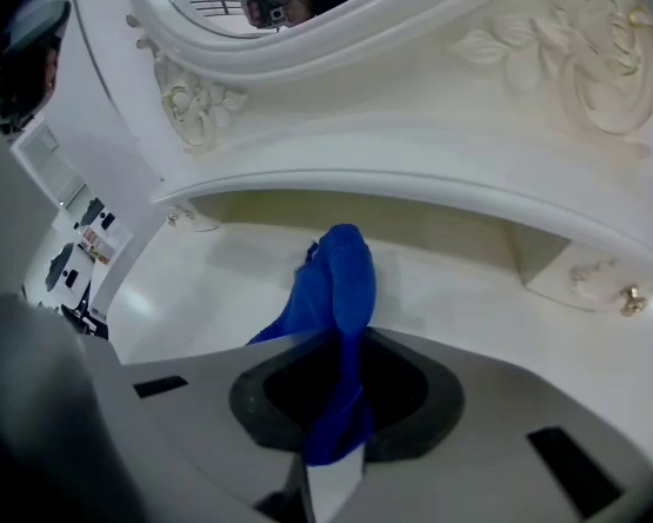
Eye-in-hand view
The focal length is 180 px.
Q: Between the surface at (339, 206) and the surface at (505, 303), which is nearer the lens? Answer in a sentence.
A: Measured from the camera, the closer of the surface at (505, 303) and the surface at (339, 206) is the surface at (505, 303).
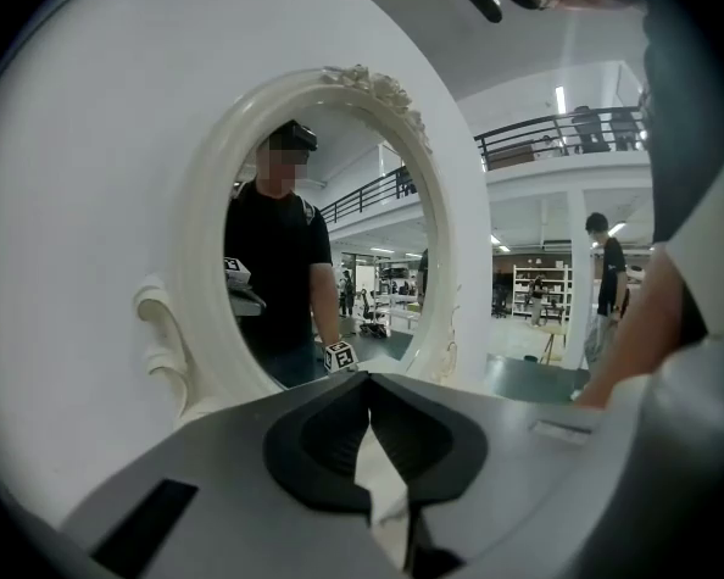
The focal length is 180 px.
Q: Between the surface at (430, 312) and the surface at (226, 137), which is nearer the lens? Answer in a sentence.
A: Measured from the camera, the closer of the surface at (226, 137) and the surface at (430, 312) is the surface at (226, 137).
